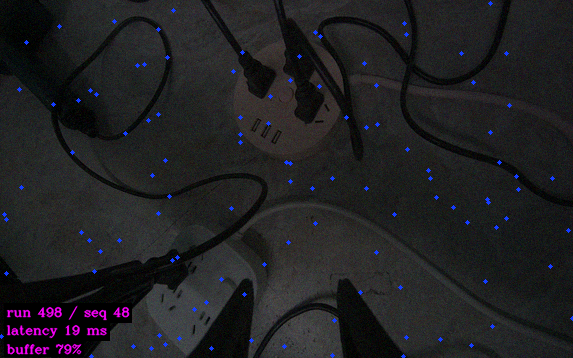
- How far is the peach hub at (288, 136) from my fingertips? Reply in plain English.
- 0.125 metres, roughly.
